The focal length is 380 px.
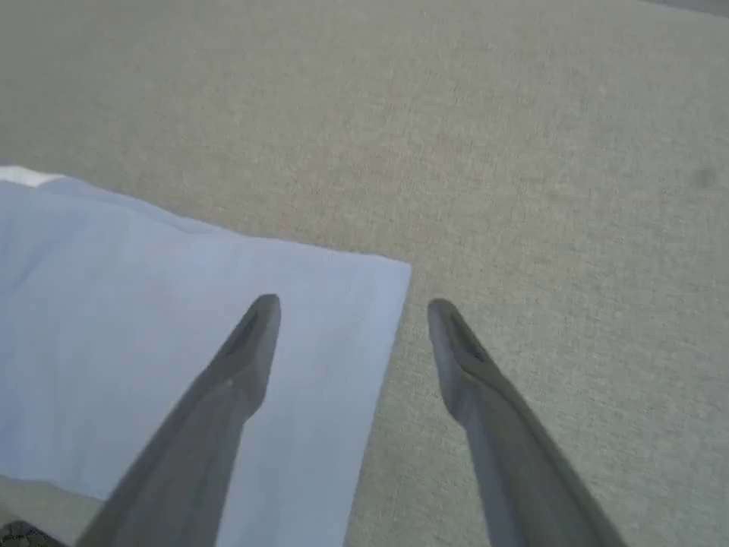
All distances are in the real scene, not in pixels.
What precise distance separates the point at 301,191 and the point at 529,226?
13.4 centimetres

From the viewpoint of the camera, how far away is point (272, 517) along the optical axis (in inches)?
7.12

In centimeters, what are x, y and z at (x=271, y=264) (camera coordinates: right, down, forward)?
(-5.2, -0.5, 20.9)

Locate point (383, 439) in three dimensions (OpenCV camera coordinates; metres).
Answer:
(0.009, 0.083, 0.188)

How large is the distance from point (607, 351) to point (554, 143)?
12.5 centimetres

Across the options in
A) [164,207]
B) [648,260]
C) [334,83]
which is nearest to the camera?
[648,260]

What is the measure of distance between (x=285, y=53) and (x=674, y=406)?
0.32 metres

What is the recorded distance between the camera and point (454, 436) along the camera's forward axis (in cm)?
18.6

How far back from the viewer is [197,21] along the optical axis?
0.30 metres

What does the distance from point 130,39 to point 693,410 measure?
0.46 m

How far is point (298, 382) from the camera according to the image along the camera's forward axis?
195 millimetres

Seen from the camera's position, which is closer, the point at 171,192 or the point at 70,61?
the point at 171,192

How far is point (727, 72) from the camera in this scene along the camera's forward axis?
0.26m

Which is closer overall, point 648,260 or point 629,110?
point 648,260

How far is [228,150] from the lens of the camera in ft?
0.81

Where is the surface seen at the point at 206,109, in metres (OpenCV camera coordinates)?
(-0.112, -0.117, 0.261)

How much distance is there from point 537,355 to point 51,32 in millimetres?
475

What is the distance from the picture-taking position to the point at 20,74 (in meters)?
0.30

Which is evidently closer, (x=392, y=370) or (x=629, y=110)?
(x=392, y=370)

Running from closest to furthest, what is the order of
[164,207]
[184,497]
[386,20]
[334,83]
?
[184,497] → [164,207] → [334,83] → [386,20]

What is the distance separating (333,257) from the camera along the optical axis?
0.21 meters

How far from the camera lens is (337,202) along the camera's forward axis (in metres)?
0.23

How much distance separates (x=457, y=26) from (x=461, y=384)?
29.3cm
